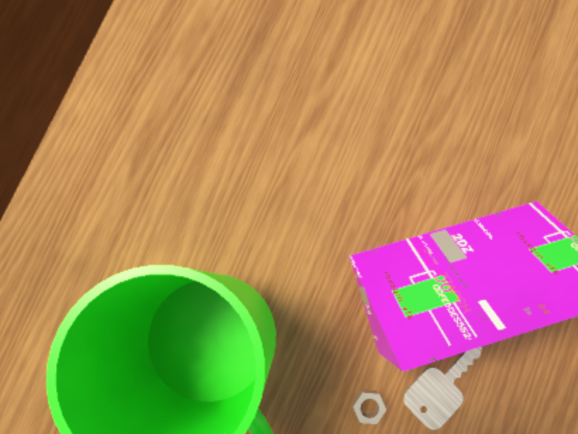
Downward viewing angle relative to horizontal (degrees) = 81
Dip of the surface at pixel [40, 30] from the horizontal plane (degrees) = 90
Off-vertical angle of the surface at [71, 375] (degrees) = 0
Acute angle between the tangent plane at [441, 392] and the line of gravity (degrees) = 90
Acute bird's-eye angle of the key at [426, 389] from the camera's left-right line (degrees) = 45
